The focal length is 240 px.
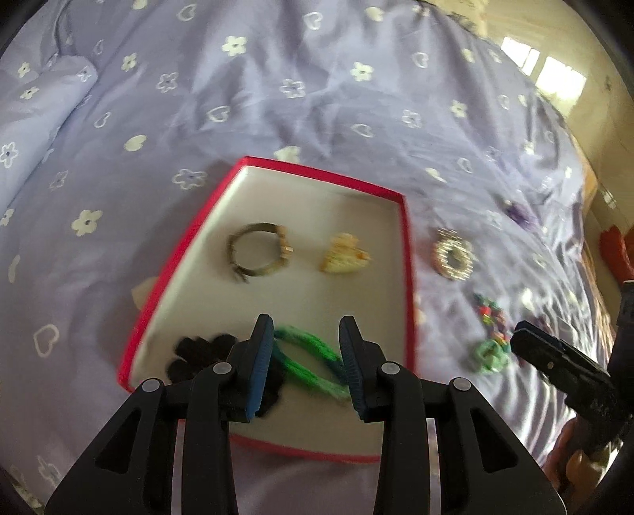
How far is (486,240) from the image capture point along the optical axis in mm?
302

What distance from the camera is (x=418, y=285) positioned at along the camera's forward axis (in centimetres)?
24.2

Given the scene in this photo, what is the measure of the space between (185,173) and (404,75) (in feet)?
1.499

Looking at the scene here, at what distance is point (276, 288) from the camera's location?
21.5 cm

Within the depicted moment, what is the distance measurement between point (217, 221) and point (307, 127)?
0.226 metres

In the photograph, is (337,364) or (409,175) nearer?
(337,364)

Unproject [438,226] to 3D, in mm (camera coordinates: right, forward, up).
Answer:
(183, 301, 49)

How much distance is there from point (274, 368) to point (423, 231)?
246 millimetres

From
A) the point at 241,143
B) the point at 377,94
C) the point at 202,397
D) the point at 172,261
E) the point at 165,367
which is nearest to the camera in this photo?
the point at 202,397

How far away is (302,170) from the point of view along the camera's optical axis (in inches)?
11.51

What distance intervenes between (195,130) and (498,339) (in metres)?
0.507

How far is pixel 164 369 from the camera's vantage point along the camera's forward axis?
155mm

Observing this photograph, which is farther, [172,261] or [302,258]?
[302,258]

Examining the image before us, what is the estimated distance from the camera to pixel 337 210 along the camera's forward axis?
11.13 inches

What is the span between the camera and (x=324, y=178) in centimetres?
29.4

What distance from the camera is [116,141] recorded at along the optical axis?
270 millimetres

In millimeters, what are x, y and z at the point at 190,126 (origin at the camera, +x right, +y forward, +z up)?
(-182, 315, 214)
